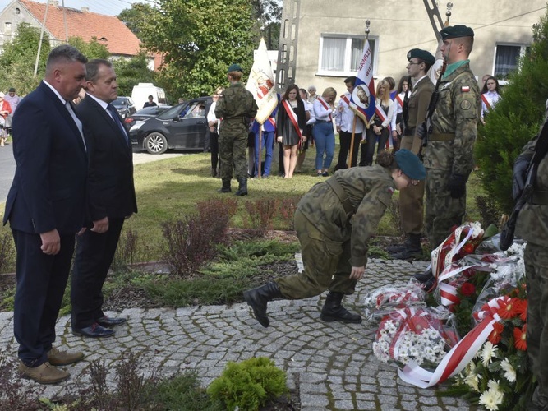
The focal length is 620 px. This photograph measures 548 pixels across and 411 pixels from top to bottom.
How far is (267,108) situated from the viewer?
13.8m

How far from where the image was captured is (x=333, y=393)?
154 inches

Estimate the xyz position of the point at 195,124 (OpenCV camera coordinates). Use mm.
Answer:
(-2529, -2621, 19935)

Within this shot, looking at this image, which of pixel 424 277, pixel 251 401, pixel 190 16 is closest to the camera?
pixel 251 401

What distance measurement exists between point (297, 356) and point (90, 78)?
2.66m

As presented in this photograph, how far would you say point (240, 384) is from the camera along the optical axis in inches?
142

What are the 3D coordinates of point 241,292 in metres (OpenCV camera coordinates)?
(-0.30, 0.82, 5.79)

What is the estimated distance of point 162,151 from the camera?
20045 mm

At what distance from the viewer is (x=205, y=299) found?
18.6 ft

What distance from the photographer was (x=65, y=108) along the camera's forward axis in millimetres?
4079

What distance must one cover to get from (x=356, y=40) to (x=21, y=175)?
19750 mm

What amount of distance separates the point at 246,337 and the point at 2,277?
3.18 m

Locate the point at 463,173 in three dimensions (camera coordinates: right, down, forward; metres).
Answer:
(1.78, -0.30, 5.80)

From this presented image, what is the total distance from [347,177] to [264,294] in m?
1.13

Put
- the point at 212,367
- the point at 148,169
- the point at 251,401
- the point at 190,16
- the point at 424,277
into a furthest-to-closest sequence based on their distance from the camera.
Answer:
the point at 190,16 → the point at 148,169 → the point at 424,277 → the point at 212,367 → the point at 251,401

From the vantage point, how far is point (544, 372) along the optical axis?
3.16m

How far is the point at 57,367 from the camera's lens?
4.32 metres

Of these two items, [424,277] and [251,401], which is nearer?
[251,401]

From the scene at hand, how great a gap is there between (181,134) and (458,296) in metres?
16.2

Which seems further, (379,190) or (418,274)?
(418,274)

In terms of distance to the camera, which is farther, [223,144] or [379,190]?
[223,144]

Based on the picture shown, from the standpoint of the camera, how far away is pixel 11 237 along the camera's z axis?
737 cm

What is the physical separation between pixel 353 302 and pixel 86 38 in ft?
221
